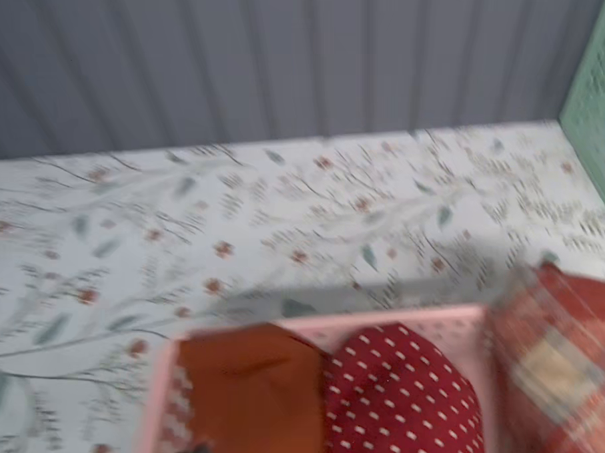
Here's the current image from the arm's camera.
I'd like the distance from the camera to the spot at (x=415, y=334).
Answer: 0.321 m
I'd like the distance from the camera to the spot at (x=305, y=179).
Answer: 0.533 m
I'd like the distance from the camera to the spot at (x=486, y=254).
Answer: 0.438 m
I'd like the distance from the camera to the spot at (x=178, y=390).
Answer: 0.328 m
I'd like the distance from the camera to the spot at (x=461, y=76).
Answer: 0.507 m
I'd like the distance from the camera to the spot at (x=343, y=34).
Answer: 0.476 m
